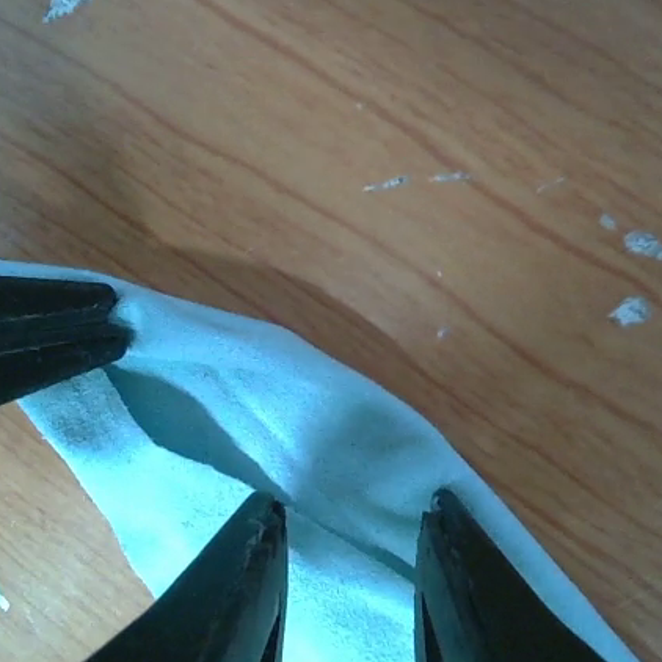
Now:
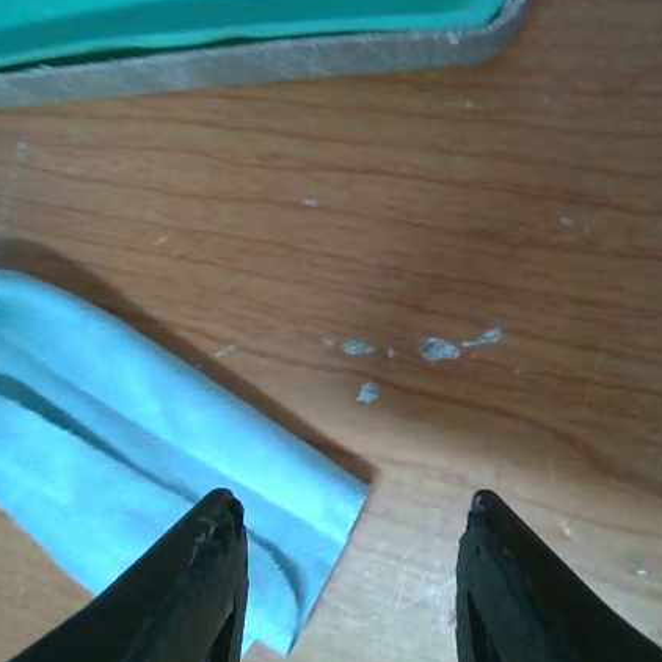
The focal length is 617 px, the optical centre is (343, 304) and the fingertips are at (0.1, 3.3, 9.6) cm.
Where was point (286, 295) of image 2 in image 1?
[578, 133]
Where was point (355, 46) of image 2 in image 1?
out of view
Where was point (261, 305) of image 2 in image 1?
[531, 132]
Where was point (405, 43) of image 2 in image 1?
out of view
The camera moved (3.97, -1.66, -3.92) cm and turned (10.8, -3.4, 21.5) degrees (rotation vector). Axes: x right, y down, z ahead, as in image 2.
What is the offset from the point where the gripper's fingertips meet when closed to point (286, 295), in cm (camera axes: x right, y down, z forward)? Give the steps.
Match in image 1: (578, 133)
Lens distortion: small
Without the rotation = (578, 133) rotated by (-10.8, 3.4, -21.5) degrees = (552, 171)
Parallax in x = 552 - 286 = 266 px
Pixels from centre = 552 - 343 = 209 px
Depth = (focal length * move right - pixels from centre * move ahead) / parallax = (617 * 3.97 - 209 * (-3.92)) / 266 = (2449.49 - (-819.28)) / 266 = 3268.77 / 266 = 12.3 cm
Right of the camera = (x - centre x) * depth / focal length = (286 - 343) * 12.3 / 617 = -1.1 cm
Down from the camera = (y - centre y) * depth / focal length = (295 - 304) * 12.3 / 617 = -0.2 cm
Offset = (right, down, depth) - fingertips = (-1.1, -0.2, 12.3) - (0.1, 3.3, 9.6) = (-1.2, -3.5, 2.7) cm
Between the fingers? no
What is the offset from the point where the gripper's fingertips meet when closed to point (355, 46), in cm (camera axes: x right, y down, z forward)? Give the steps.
Match in image 1: out of view, so can't triangulate
Depth ≈ 9.8 cm
Right of the camera = (x - centre x) * depth / focal length = (355 - 343) * 9.8 / 617 = 0.2 cm
Down from the camera = (y - centre y) * depth / focal length = (46 - 304) * 9.8 / 617 = -4.1 cm
Offset = (right, down, depth) - fingertips = (0.2, -4.1, 9.8) - (0.1, 3.3, 9.6) = (0.1, -7.4, 0.2) cm
Between the fingers? no
